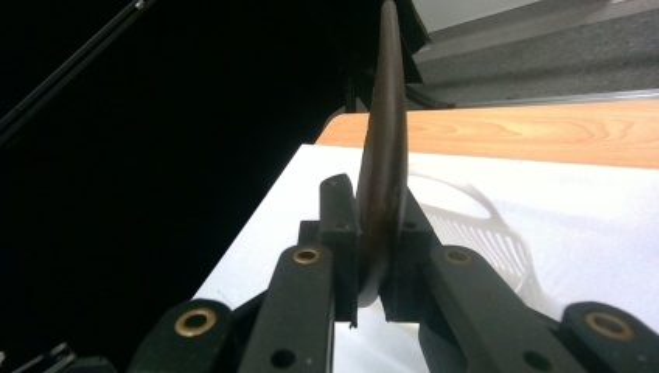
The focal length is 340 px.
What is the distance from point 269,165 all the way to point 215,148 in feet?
0.743

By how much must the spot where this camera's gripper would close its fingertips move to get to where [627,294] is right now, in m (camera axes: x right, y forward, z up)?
(0.202, 0.125, -0.070)

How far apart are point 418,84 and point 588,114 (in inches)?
51.41

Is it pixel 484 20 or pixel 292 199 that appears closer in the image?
pixel 292 199

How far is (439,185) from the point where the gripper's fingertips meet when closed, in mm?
308

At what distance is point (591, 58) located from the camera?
44.10 inches

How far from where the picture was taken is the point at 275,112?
130.1cm

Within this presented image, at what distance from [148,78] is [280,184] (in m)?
0.688

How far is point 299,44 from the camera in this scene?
131.8cm

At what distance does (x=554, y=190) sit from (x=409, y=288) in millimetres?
299

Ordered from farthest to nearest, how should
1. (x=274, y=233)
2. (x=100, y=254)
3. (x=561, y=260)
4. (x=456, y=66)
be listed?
(x=456, y=66), (x=100, y=254), (x=274, y=233), (x=561, y=260)

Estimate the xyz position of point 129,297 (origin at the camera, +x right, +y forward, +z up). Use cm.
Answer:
(-63.2, 106.5, -35.5)

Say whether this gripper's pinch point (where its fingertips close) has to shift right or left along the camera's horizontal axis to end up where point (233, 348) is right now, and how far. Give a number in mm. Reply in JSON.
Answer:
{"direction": "left", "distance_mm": 25}

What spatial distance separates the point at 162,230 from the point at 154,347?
116.9 centimetres

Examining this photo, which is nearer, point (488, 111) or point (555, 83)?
point (488, 111)

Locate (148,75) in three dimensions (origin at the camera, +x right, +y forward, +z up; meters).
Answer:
(-0.542, 1.010, 0.333)

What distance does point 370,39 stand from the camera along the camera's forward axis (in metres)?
1.392

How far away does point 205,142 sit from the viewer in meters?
1.142

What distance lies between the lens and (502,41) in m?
1.430

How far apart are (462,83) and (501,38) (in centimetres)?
27.5

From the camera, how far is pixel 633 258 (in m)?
0.246

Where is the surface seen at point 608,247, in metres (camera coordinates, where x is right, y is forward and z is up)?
(0.217, 0.260, -0.048)

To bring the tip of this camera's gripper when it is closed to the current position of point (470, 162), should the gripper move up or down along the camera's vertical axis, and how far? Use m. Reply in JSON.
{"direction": "up", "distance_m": 0.034}

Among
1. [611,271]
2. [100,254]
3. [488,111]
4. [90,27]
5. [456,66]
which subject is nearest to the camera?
[611,271]

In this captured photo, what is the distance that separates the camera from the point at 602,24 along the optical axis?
1.177 m

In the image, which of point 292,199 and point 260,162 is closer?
point 292,199

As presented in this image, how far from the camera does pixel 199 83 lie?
3.624 feet
